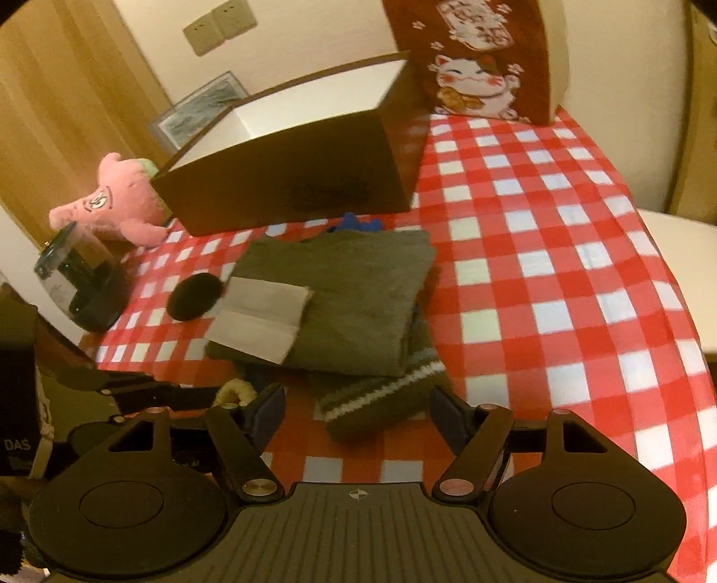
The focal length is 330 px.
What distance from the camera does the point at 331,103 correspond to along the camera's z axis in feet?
1.544

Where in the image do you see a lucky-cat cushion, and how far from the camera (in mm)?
(479, 58), 327 mm

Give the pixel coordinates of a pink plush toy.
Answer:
[112, 202]

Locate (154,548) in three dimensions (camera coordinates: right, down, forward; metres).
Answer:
(-0.031, 0.037, 0.035)

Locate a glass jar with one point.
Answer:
[75,278]

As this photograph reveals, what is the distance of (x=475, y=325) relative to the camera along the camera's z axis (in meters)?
0.234

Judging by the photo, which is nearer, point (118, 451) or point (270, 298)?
point (118, 451)

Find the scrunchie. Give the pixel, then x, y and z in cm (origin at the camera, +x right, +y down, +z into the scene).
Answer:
[235, 390], at (-9.4, 6.3, 24.6)

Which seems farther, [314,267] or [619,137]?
[619,137]

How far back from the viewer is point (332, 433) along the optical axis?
20.9cm

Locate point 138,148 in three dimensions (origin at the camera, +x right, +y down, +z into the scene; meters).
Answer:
(-0.482, -0.357, 0.563)

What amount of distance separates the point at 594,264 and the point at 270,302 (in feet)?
0.861

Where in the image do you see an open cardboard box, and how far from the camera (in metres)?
(287,179), 0.330 metres

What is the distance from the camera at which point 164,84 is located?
59.3cm

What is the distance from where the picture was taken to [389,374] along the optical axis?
19.4 cm

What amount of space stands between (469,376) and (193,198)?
389mm

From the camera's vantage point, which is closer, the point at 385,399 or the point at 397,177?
the point at 385,399

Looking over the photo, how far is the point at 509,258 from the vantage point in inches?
10.20

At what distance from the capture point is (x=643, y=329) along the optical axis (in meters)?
0.174

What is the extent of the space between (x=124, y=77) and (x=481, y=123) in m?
0.757

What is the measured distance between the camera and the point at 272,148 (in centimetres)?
29.8

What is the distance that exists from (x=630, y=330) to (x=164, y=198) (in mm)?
546
